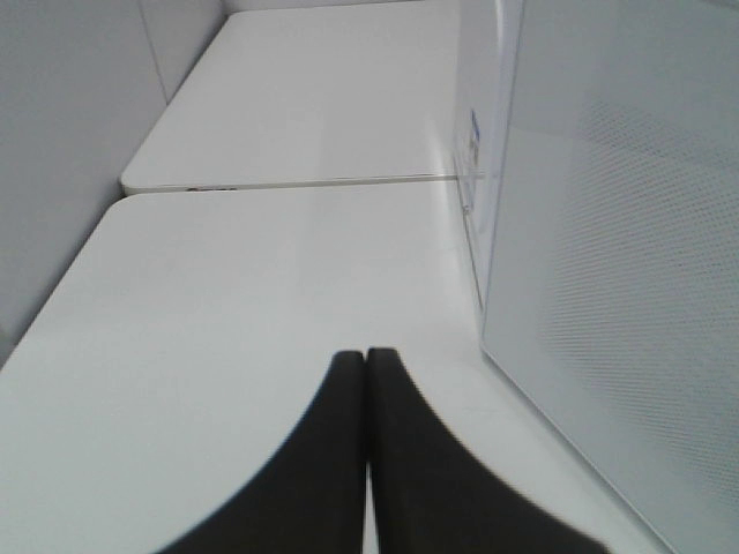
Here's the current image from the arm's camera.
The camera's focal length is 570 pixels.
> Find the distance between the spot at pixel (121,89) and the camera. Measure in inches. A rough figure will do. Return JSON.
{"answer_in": 24}
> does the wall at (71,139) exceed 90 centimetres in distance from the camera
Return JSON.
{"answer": false}
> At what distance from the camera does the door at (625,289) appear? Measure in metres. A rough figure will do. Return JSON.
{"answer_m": 0.25}
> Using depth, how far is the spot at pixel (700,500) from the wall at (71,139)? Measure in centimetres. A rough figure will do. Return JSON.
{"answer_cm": 53}
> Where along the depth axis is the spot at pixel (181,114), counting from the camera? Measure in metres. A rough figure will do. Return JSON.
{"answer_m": 0.72}
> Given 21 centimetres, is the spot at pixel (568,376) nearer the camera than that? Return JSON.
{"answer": false}
